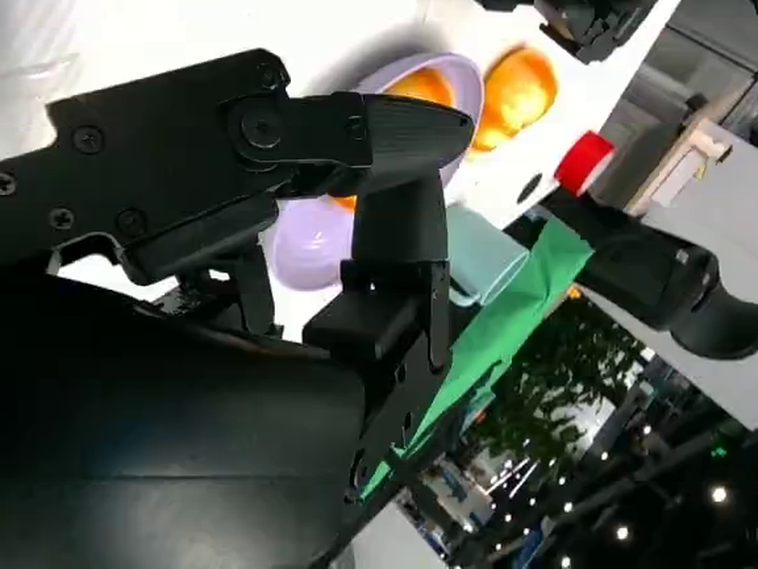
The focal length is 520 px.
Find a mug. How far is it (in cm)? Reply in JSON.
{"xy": [484, 256], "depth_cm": 53.5}
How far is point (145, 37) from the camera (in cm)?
19.2
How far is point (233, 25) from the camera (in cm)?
21.6
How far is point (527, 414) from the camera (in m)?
4.150
